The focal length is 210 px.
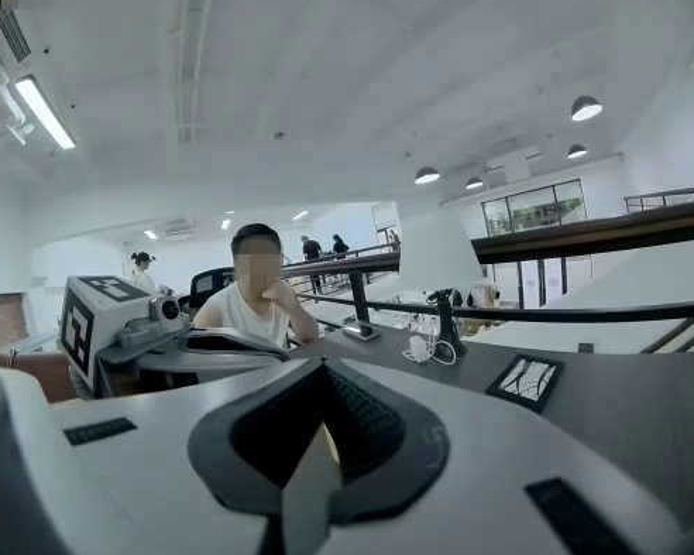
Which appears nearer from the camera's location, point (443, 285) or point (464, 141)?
point (443, 285)

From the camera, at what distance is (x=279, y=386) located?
3.24 inches

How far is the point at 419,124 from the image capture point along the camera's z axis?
11.752 ft

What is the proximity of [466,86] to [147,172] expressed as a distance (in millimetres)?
5527

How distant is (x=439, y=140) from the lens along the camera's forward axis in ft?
13.425

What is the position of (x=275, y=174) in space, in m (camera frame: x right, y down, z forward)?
(-1.362, -1.991, 3.711)

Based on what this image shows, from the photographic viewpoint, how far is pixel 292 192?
4.099 m

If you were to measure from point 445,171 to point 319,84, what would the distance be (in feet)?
14.114

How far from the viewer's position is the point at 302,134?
3406mm

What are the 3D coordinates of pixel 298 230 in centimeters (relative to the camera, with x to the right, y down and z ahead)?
(-126.7, -121.6, 539.9)

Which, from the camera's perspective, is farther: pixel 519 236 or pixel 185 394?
pixel 519 236

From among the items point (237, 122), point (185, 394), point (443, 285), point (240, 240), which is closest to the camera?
point (185, 394)

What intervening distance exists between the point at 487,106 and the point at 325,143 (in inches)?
128.86

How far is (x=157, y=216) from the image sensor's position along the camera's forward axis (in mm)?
2925

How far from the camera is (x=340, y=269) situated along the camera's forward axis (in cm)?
112.0

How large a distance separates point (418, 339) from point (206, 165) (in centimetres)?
413.3

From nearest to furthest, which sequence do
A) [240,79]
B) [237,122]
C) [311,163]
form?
[240,79] < [237,122] < [311,163]

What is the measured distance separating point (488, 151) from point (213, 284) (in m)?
6.312

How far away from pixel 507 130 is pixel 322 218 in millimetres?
5025

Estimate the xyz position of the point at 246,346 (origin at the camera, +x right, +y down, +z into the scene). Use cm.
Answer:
(-7.4, 5.3, 14.7)

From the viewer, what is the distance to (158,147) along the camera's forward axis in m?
2.309

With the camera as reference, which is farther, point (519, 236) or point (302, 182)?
point (302, 182)

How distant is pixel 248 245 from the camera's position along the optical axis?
2.341 ft
